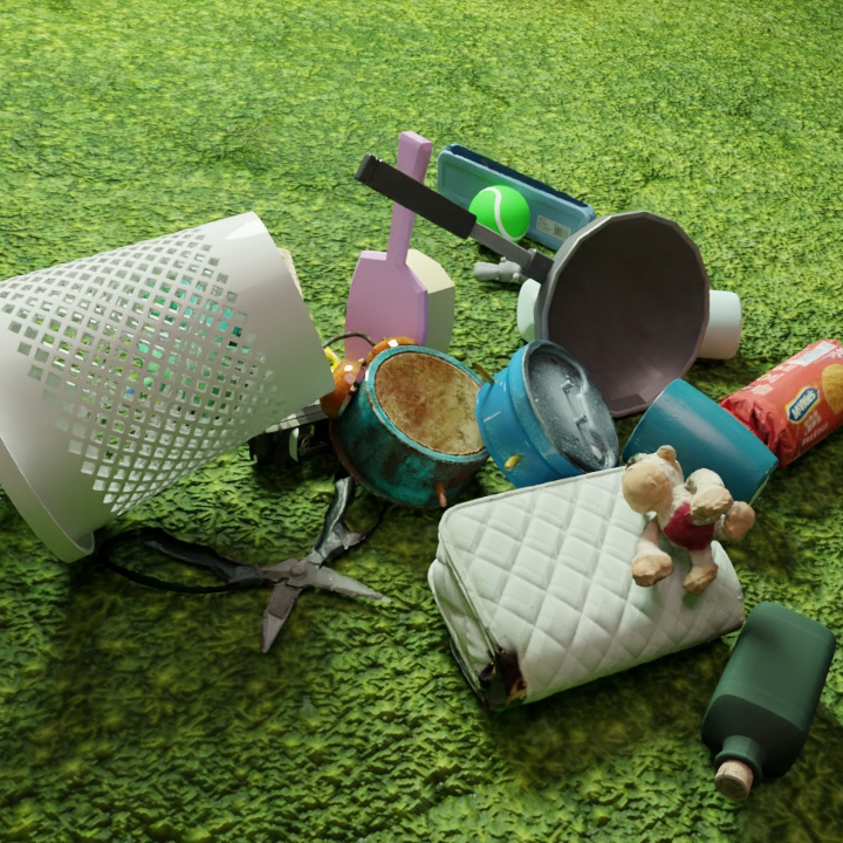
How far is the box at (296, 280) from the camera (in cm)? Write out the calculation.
Edges: (290, 252), (290, 421)
Real span across the view ~ 14.3 cm
Apparent span = 421 - 252 = 169 px
Focal length ~ 1070 px
Distance = focal length * real span / apparent span = 1070 * 14.3 / 169 = 90.5 cm
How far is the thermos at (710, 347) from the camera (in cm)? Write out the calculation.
Edges: (516, 314), (742, 326)
Real span across the view ~ 21.4 cm
Apparent span = sqrt((742 - 516)**2 + (326 - 314)**2) = 226 px
Distance = focal length * real span / apparent span = 1070 * 21.4 / 226 = 101.3 cm
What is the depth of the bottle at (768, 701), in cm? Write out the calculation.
Edges: (800, 613), (727, 796)
Real span across the view ~ 12.4 cm
Apparent span = sqrt((800 - 727)**2 + (796 - 613)**2) = 197 px
Distance = focal length * real span / apparent span = 1070 * 12.4 / 197 = 67.4 cm
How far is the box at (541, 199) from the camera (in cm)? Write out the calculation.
Edges: (438, 152), (584, 225)
Real span across the view ~ 17.9 cm
Apparent span = sqrt((584 - 438)**2 + (225 - 152)**2) = 163 px
Distance = focal length * real span / apparent span = 1070 * 17.9 / 163 = 117.5 cm
